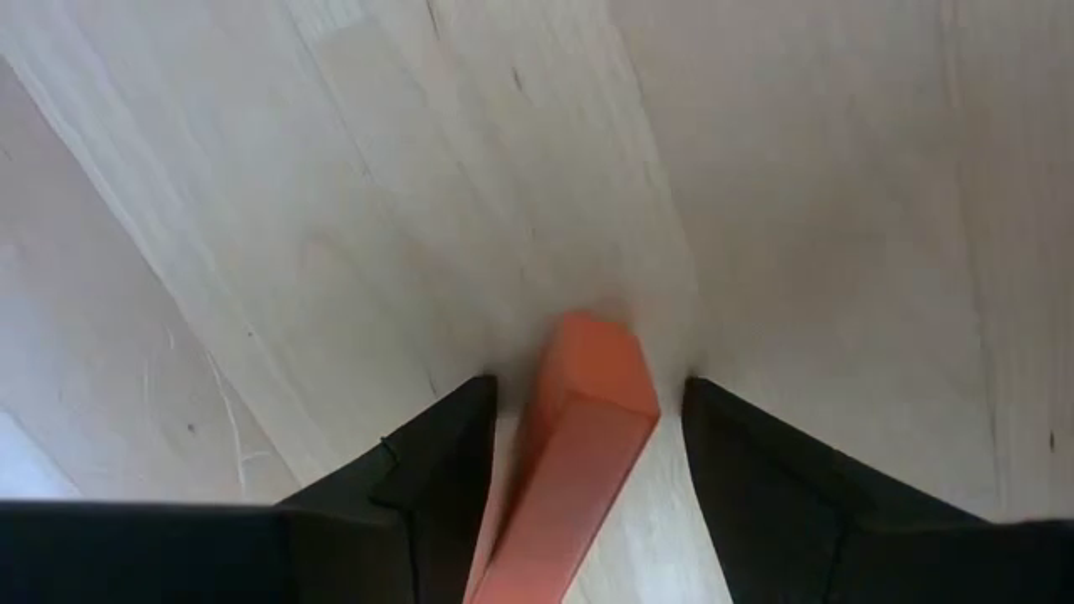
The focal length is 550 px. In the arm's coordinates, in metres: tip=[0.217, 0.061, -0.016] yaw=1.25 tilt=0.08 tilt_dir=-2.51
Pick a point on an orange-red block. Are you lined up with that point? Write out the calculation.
Orange-red block: pixel (594, 411)
Spot straight below the gripper: (592, 402)
Error right in the image ≈ 0.001 m
Error up in the image ≈ 0.011 m
Image right, in the arm's axes = (cos(yaw), sin(yaw)) = (cos(1.25), sin(1.25)) = (0.315, 0.949)
Image up, in the arm's axes = (-sin(yaw), cos(yaw)) = (-0.949, 0.315)
Move = error right * image right + error up * image up = 0.001 * (0.315, 0.949) + 0.011 * (-0.949, 0.315) = (-0.010, 0.004) m
New position = tip + move = (0.217, 0.061) + (-0.010, 0.004) = (0.207, 0.065) m
Length of the move = sqrt((-0.010)^2 + 0.004^2) = 0.011 m
Lined up (within 0.02 m)? 0.011 < 0.02, so yes
